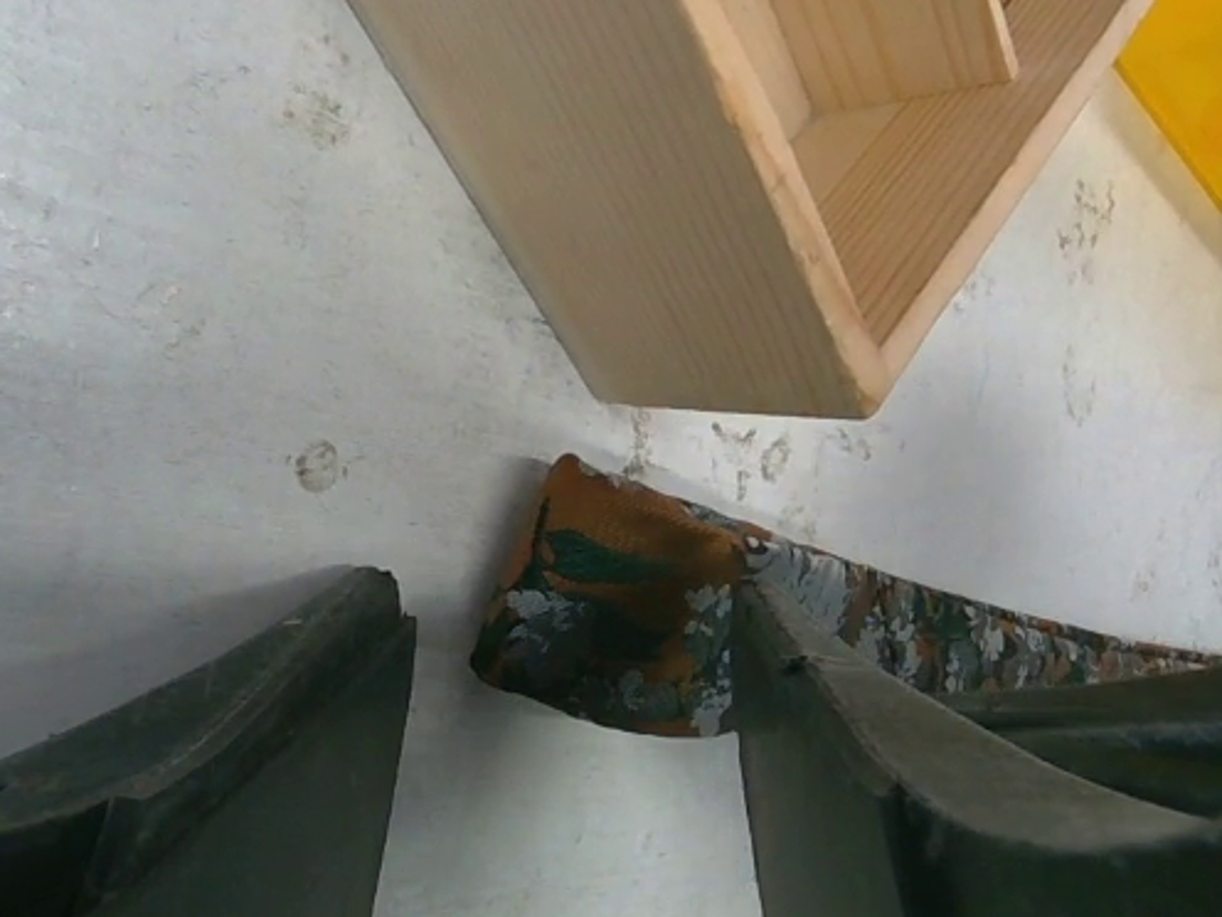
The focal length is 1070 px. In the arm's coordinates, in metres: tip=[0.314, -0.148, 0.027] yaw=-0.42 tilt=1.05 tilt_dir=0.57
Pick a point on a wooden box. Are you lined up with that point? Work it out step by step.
Wooden box: pixel (691, 139)
Spot straight below the gripper: (506, 581)
Offset right in the image ≈ -0.003 m
Offset up in the image ≈ 0.058 m
Image right, in the arm's axes = (cos(yaw), sin(yaw)) = (cos(-0.42), sin(-0.42)) = (0.913, -0.408)
Image up, in the arm's axes = (-sin(yaw), cos(yaw)) = (0.408, 0.913)
Move = offset right · image right + offset up · image up = -0.003 · (0.913, -0.408) + 0.058 · (0.408, 0.913) = (0.021, 0.054) m
Goal = tip + move = (0.314, -0.148) + (0.021, 0.054) = (0.335, -0.094) m
Length of the move = √(0.021² + 0.054²) = 0.058 m
Lined up (within 0.02 m)? 0.058 ≥ 0.02, so no
